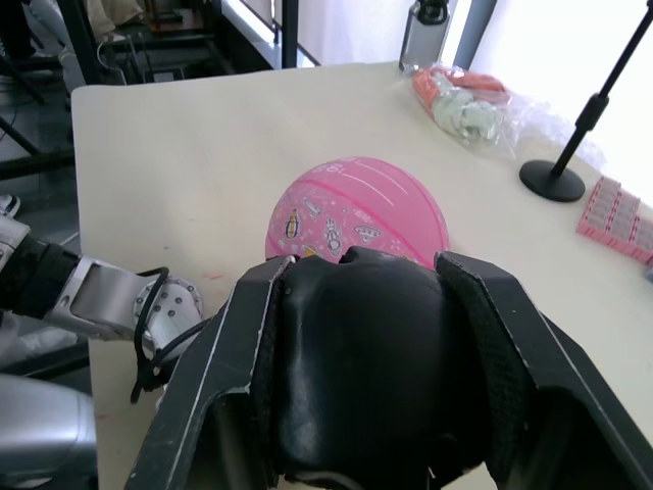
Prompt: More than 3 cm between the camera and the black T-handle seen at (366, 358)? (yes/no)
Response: Yes

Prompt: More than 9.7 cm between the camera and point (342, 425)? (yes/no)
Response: No

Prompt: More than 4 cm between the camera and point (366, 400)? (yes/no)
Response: Yes

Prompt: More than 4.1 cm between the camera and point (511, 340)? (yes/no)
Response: Yes

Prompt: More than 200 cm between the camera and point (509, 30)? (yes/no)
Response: No

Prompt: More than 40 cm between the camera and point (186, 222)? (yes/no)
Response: Yes

